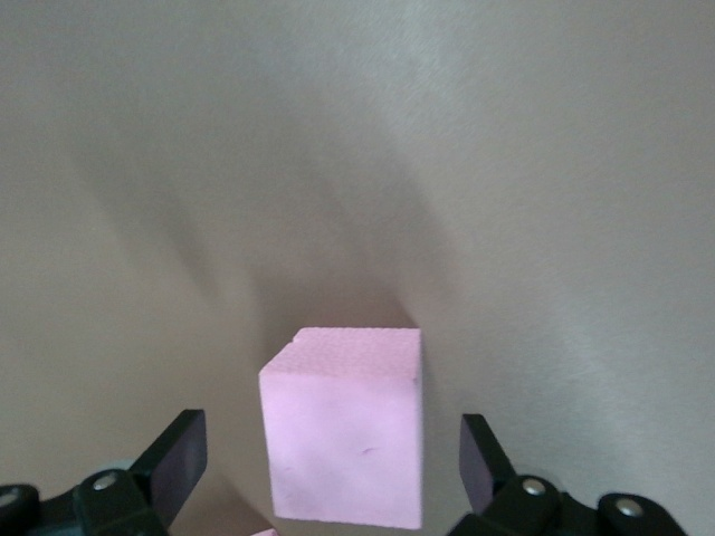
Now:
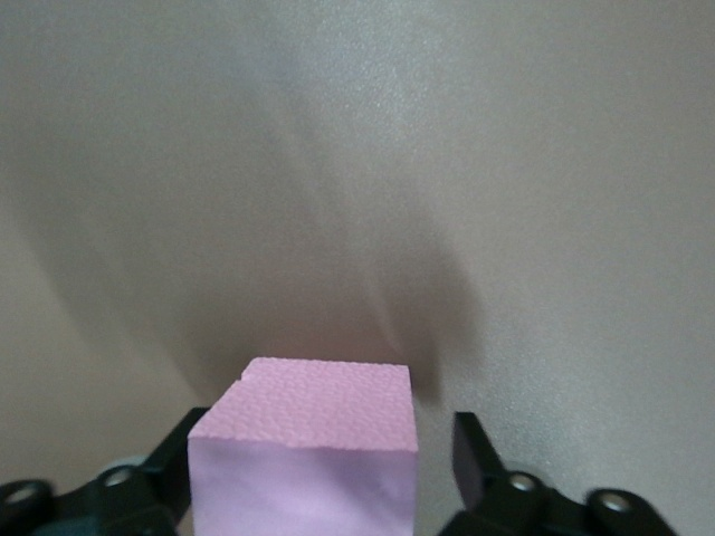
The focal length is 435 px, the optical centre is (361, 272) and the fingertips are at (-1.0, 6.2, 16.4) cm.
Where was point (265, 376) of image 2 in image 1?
[310, 339]
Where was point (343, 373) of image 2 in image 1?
[368, 335]
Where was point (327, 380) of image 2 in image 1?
[356, 340]
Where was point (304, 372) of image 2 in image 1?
[339, 335]
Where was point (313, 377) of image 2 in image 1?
[345, 338]
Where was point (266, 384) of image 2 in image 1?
[311, 344]
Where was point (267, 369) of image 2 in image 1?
[311, 334]
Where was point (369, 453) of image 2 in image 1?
[381, 381]
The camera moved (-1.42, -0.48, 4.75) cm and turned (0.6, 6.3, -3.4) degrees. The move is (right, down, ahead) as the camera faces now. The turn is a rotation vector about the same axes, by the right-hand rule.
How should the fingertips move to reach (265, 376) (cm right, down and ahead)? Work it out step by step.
Match in image 1: (310, 339)
Lens distortion: small
Corrected for the turn = (310, 339) rotated by (-0.6, -6.3, 3.4) degrees = (256, 340)
Disparity in y = 340 − 376 = -36 px
Pixels from centre = 340 − 272 = 68 px
Depth = (focal length × move down − pixels from centre × move ahead) ÷ disparity = (435 × (-0.48) − 68 × 4.75) ÷ (-36) = (-208.8 − 323) ÷ (-36) = -531.8 ÷ (-36) = 14.8 cm
Right of the camera = (x − centre x) × depth ÷ focal length = (265 − 361) × 14.8 ÷ 435 = -3.3 cm
Down from the camera = (y − centre y) × depth ÷ focal length = (376 − 272) × 14.8 ÷ 435 = 3.5 cm
Offset = (right, down, depth) − fingertips = (-3.3, 3.5, 14.8) − (-1.0, 6.2, 16.4) = (-2.3, -2.7, -1.6) cm
Is that point where the fingertips would close? no
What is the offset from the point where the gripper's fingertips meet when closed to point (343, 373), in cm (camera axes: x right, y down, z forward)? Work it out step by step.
Match in image 1: (368, 335)
Lens distortion: small
Corrected for the turn = (368, 335) rotated by (-0.6, -6.3, 3.4) degrees = (316, 339)
Disparity in y = 339 − 373 = -34 px
Pixels from centre = 339 − 272 = 67 px
Depth = (focal length × move down − pixels from centre × move ahead) ÷ disparity = (435 × (-0.48) − 67 × 4.75) ÷ (-34) = (-208.8 − 318.25) ÷ (-34) = -527.05 ÷ (-34) = 15.5 cm
Right of the camera = (x − centre x) × depth ÷ focal length = (343 − 361) × 15.5 ÷ 435 = -0.6 cm
Down from the camera = (y − centre y) × depth ÷ focal length = (373 − 272) × 15.5 ÷ 435 = 3.6 cm
Offset = (right, down, depth) − fingertips = (-0.6, 3.6, 15.5) − (-1.0, 6.2, 16.4) = (0.4, -2.6, -0.9) cm
Is that point where the fingertips would close? no
